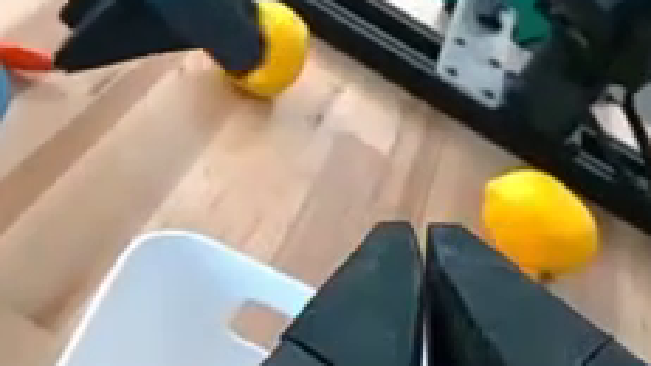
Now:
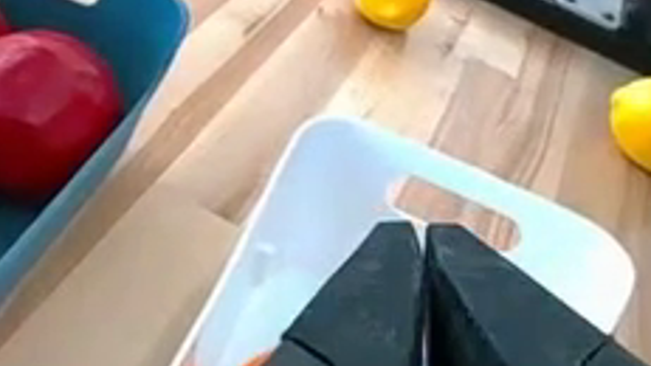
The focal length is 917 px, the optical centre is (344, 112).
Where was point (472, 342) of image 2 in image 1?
on the gripper
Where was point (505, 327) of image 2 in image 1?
on the gripper
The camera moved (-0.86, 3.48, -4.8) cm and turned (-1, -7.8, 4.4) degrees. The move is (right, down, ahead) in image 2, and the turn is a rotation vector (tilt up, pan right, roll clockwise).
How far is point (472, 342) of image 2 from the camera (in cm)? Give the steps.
Same point in image 1: it moves with the camera, so can't triangulate
Depth by eye ≈ 7.8 cm
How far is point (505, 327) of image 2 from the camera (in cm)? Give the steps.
Same point in image 1: it moves with the camera, so can't triangulate
Depth by eye ≈ 7.6 cm
